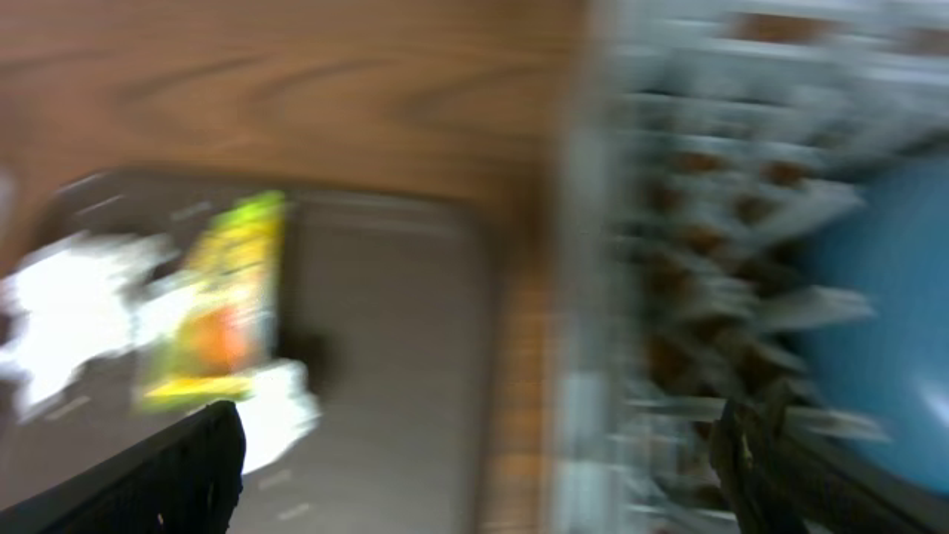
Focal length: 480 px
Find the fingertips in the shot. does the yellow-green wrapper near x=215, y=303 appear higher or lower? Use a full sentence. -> In the shot, the yellow-green wrapper near x=215, y=303 appears higher than the fingertips.
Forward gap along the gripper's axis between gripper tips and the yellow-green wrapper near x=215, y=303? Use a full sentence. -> Along the gripper's pointing direction, the yellow-green wrapper near x=215, y=303 lies ahead of the fingertips by 16.5 cm.
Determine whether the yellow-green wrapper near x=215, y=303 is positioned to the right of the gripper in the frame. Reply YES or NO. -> NO
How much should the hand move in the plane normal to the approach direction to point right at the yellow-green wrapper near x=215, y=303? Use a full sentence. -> In the tool frame, pointing the fingers straight at the yellow-green wrapper near x=215, y=303 calls for a shift of 14.5 cm to the left and 6.1 cm down.
